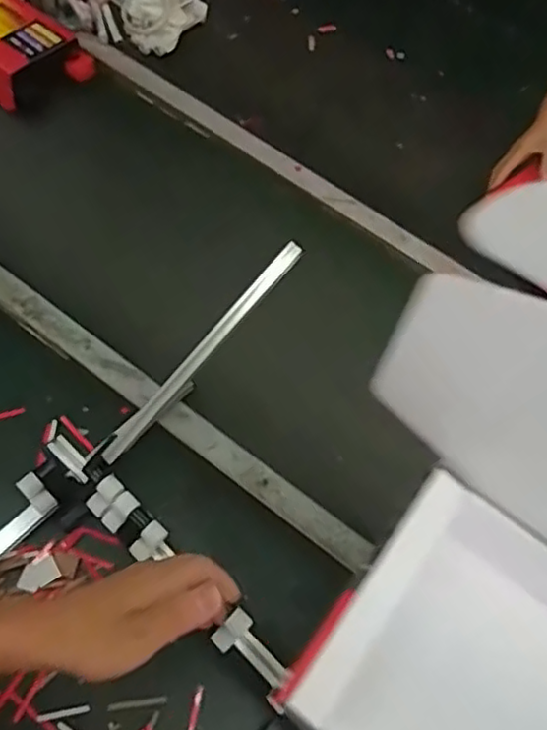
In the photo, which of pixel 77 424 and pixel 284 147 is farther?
pixel 284 147

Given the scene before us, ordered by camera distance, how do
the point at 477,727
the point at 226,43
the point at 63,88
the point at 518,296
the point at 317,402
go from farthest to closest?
the point at 226,43, the point at 63,88, the point at 317,402, the point at 477,727, the point at 518,296

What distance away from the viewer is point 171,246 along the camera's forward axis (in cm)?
99.8

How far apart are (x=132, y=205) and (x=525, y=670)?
77.8 cm

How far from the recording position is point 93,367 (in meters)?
0.808

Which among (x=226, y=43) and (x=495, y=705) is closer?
(x=495, y=705)

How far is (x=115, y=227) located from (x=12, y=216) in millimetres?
153

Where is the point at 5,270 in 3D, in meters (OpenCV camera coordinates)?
(-0.363, -0.130, 0.843)

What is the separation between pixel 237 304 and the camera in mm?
666

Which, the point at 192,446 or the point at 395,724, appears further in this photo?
the point at 192,446

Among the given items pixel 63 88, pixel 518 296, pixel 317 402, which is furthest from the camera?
pixel 63 88

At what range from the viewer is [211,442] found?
802mm

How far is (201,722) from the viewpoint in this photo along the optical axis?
2.187ft

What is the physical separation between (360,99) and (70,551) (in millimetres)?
808

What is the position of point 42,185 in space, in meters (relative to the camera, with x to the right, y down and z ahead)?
(-0.326, -0.255, 0.876)

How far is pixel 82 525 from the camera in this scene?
2.367ft

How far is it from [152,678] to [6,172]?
0.657m

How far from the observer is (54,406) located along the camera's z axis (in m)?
0.784

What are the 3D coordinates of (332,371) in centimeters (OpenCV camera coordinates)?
(6.8, 0.6, 76.3)

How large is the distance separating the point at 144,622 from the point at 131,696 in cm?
30.5

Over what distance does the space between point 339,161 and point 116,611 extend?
2.814 ft

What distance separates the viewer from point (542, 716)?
0.476m

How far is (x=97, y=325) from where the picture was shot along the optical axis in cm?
99.7
